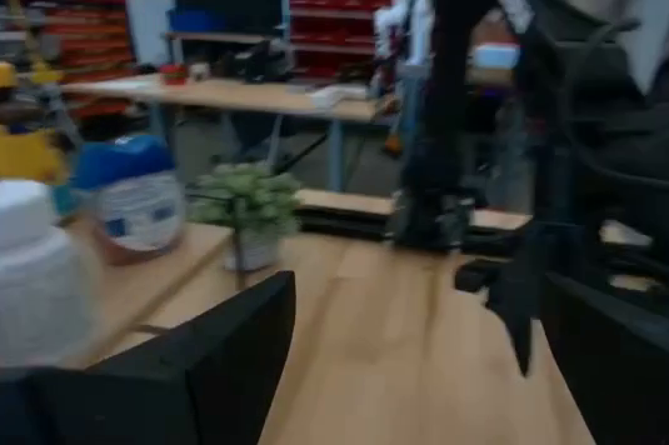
Operator: In the picture from the camera on the wrist, what's the up/down difference between the white bottle and the gripper's direction line?
1. down by 6 centimetres 2. up by 6 centimetres
Robot: 1
Operator: So is the white cap left of the fingers, or right of them?
1. right 2. left
Robot: 2
Operator: What side-to-side motion aligns the claw with the white bottle?
1. left by 19 centimetres 2. right by 19 centimetres
Robot: 1
Operator: Approach-axis distance from fingertips to the white cap, please.
1. 17 centimetres 2. 9 centimetres 3. 4 centimetres
Robot: 2
